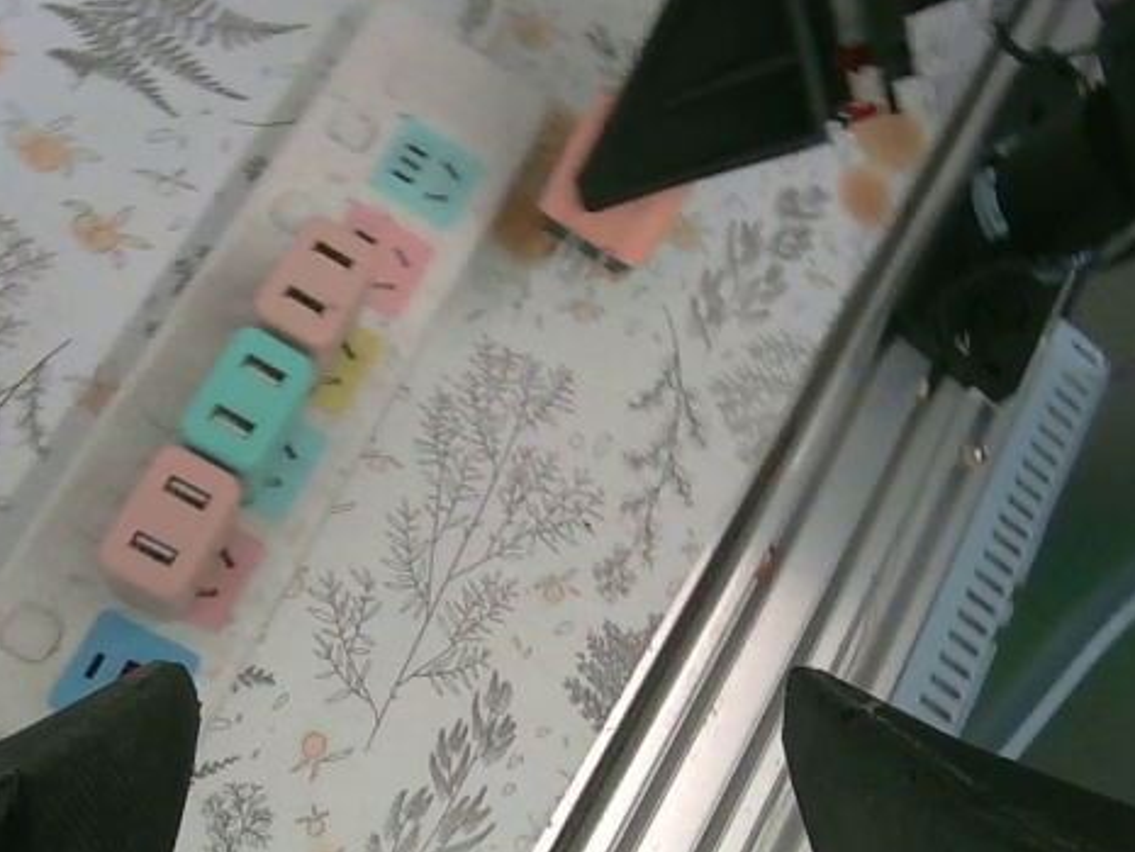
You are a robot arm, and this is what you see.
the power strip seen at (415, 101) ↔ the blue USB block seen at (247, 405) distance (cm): 15.9
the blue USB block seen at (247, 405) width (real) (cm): 2.7
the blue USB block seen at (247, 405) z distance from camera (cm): 27.0
